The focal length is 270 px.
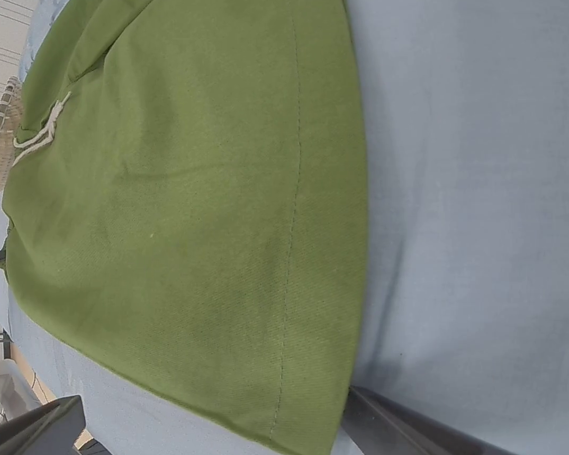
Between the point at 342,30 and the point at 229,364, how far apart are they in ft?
0.412

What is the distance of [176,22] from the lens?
13.8cm

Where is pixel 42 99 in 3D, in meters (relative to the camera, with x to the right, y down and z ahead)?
(-0.303, -0.187, 0.257)

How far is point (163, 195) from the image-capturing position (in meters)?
0.121

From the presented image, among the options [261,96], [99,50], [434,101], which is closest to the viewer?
[434,101]

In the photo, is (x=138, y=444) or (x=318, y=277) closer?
(x=318, y=277)

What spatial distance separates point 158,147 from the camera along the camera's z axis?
13.0cm

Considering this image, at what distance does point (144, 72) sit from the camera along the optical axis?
146mm

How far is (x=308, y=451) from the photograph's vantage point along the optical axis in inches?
2.79

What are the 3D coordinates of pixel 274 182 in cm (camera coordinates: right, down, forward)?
(-0.3, -1.5, 9.3)

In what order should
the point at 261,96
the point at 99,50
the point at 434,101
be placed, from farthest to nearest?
the point at 99,50, the point at 261,96, the point at 434,101

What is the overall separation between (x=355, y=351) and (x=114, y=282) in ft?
0.407

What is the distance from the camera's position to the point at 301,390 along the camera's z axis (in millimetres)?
77

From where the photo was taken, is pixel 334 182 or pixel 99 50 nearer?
pixel 334 182

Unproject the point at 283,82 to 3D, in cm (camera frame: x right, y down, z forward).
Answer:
(0.2, -5.4, 10.0)

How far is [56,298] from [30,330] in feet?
0.592

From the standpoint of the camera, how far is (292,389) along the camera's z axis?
0.256 feet

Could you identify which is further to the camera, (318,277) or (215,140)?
(215,140)

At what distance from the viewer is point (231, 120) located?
0.359 feet

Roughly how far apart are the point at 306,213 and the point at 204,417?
84mm

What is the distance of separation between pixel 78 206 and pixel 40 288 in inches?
3.12

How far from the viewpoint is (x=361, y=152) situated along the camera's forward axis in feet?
0.270

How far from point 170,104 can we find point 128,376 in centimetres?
14.0
